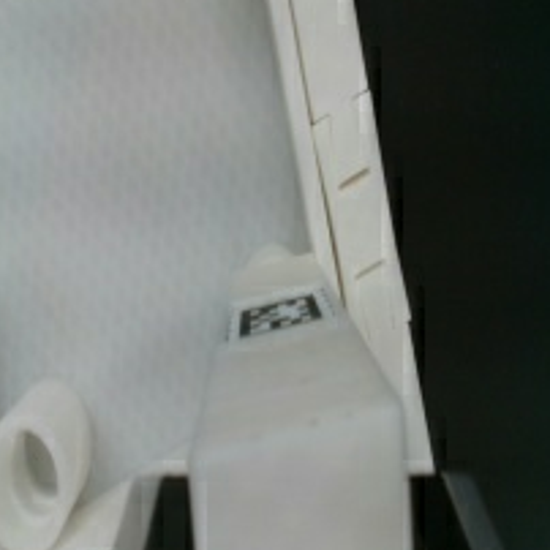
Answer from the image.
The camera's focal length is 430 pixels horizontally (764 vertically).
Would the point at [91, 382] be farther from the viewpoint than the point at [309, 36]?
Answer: yes
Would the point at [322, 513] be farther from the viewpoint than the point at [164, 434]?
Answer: no
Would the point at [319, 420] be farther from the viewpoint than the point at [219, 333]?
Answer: no
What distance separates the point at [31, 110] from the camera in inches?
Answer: 7 inches
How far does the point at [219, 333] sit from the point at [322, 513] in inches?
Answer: 4 inches
